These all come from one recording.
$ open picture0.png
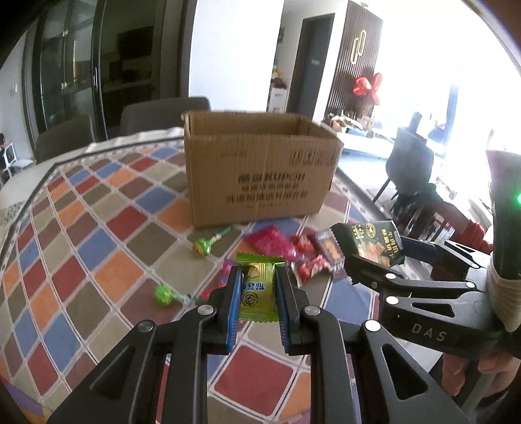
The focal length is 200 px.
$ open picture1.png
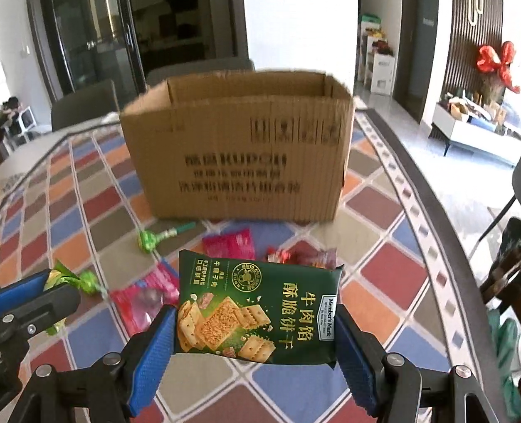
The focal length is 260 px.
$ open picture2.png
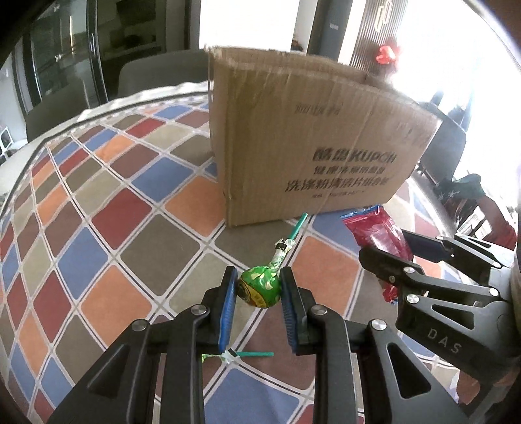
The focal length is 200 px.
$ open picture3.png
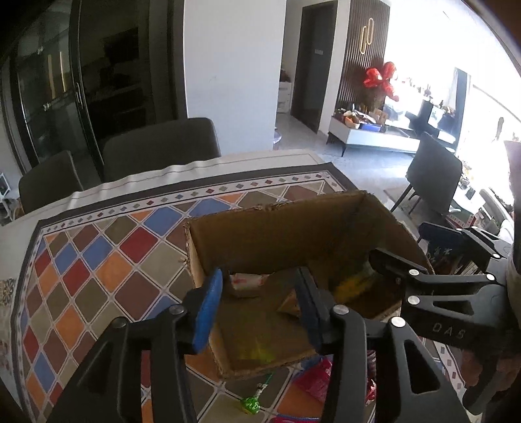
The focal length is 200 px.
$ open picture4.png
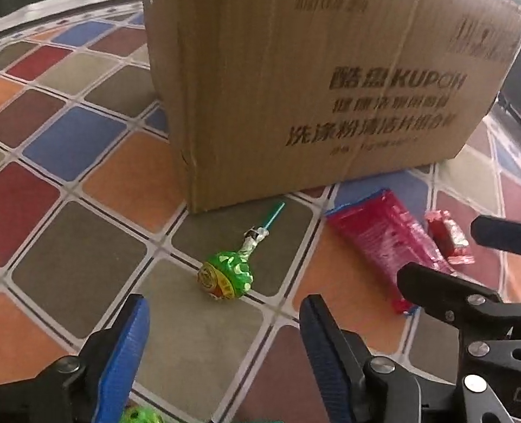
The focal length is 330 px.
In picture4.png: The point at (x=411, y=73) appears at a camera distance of 15.1 cm.
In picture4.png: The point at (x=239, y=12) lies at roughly 10.0 cm from the camera.
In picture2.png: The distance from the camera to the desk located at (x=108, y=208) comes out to 20.1 cm.
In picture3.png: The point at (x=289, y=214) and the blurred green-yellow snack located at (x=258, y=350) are 18.4 cm apart.
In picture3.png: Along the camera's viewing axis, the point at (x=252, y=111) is 119.6 cm out.
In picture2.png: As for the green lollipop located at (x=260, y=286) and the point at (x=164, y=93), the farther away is the point at (x=164, y=93).
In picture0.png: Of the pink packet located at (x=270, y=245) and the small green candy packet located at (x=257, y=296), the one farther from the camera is the pink packet.
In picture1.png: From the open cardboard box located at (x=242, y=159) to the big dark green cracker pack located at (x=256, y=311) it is 17.5 cm.
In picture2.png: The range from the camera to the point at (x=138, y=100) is 40.3 cm.
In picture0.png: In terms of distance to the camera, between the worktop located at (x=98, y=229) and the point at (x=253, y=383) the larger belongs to the worktop located at (x=98, y=229).
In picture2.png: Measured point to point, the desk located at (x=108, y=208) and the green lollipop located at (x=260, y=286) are 21.9 cm apart.
